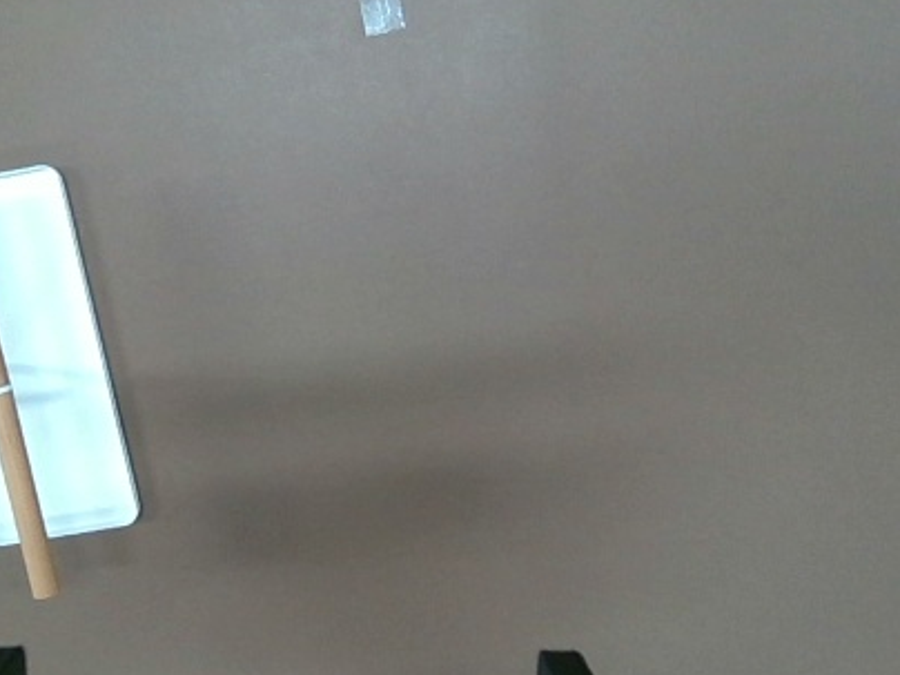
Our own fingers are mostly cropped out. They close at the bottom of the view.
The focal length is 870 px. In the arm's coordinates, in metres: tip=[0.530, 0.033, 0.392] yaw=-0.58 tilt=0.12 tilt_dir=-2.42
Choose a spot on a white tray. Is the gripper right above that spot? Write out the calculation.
White tray: at (25, 235)
Spot straight below the gripper: (345, 311)
Offset right in the image ~ -0.200 m
Offset up in the image ~ 0.052 m
Image right, in the arm's axes = (cos(yaw), sin(yaw)) = (cos(-0.58), sin(-0.58)) = (0.836, -0.548)
Image up, in the arm's axes = (-sin(yaw), cos(yaw)) = (0.548, 0.836)
Move = offset right * image right + offset up * image up = -0.200 * (0.836, -0.548) + 0.052 * (0.548, 0.836) = (-0.139, 0.153) m
Target = tip + move = (0.530, 0.033) + (-0.139, 0.153) = (0.391, 0.186) m
Distance to move = sqrt((-0.139)**2 + 0.153**2) = 0.207 m
Lined up (within 0.02 m)? 0.207 >= 0.02, so no
